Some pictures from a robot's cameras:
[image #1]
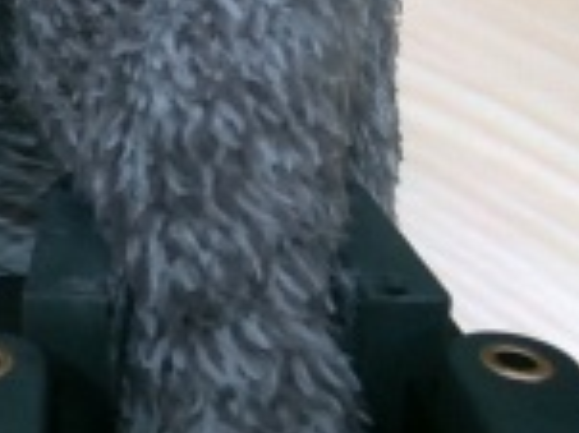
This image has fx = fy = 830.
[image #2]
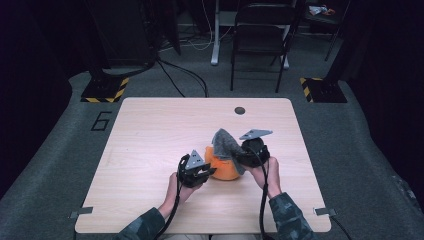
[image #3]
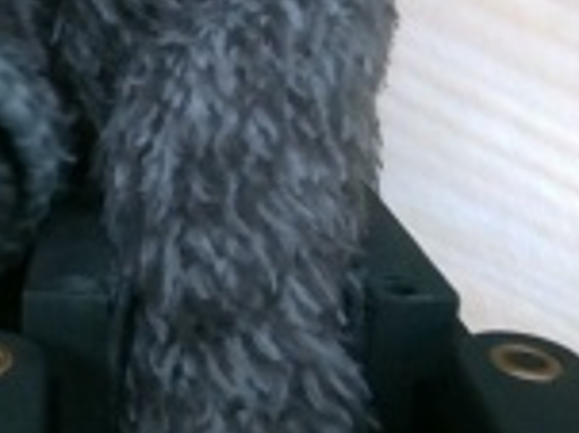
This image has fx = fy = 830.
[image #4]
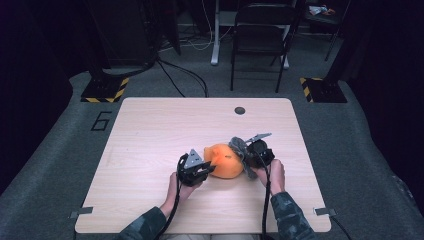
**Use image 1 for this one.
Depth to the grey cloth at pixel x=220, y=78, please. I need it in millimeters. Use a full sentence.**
The image puts the grey cloth at pixel x=220, y=78 at a depth of 82mm.

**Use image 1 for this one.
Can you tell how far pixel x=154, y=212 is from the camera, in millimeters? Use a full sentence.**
Along the camera's viewing axis, pixel x=154, y=212 is 78mm out.

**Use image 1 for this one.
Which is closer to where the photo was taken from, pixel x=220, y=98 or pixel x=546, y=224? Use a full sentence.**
In the depth comparison of pixel x=220, y=98 and pixel x=546, y=224, the closer one is pixel x=220, y=98.

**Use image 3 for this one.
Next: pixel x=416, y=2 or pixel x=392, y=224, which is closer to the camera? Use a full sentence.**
Out of pixel x=416, y=2 and pixel x=392, y=224, closest to the camera is pixel x=392, y=224.

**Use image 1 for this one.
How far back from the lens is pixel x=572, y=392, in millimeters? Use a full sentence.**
From the lens, pixel x=572, y=392 is about 74mm away.

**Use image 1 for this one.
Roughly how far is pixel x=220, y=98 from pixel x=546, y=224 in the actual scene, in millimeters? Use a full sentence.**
The 3D distance between pixel x=220, y=98 and pixel x=546, y=224 comes to 206mm.

